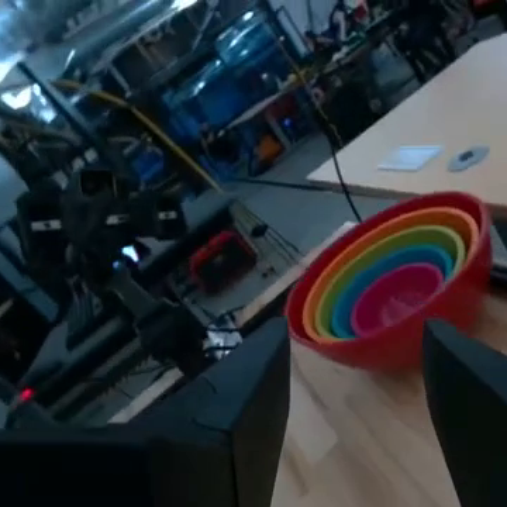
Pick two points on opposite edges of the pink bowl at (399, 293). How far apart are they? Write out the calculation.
Actual size: about 12.2 cm
Opposite edges: (351, 318), (442, 272)
Size in pixels = sqrt((442 - 351)^2 + (318 - 272)^2) = 102 px
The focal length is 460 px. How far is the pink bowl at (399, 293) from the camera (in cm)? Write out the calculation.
Depth = focal length * actual size / size in pixels = 460 * 12.2 / 102 = 55.0 cm
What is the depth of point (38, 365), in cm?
118.8
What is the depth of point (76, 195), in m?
0.560
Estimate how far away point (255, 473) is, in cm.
7.3
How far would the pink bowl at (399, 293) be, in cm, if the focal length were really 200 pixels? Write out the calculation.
Depth = focal length * actual size / size in pixels = 200 * 12.2 / 102 = 23.9 cm
